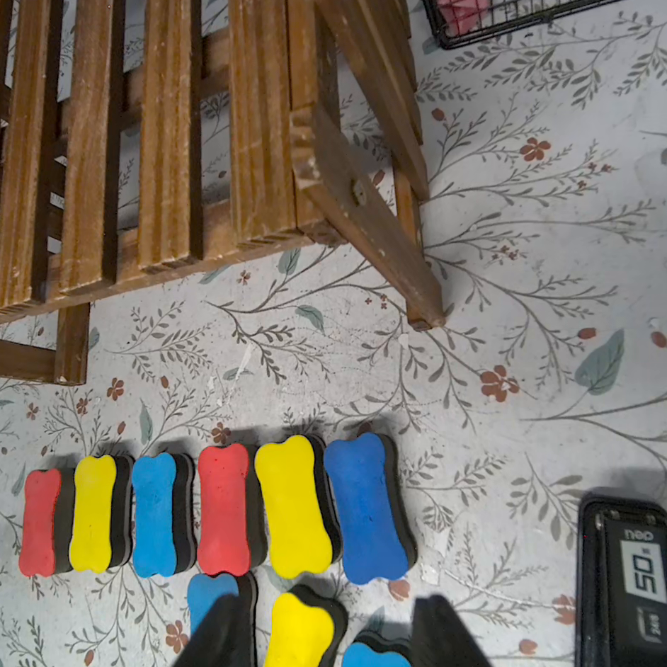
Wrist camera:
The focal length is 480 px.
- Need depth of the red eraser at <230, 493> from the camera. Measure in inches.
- 11 inches
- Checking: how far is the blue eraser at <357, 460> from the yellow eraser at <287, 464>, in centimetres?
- 5 centimetres
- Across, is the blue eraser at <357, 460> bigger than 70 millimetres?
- No
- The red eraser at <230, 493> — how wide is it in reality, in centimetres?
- 4 centimetres
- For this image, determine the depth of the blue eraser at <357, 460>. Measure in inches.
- 10 inches
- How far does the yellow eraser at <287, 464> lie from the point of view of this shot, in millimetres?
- 281 millimetres
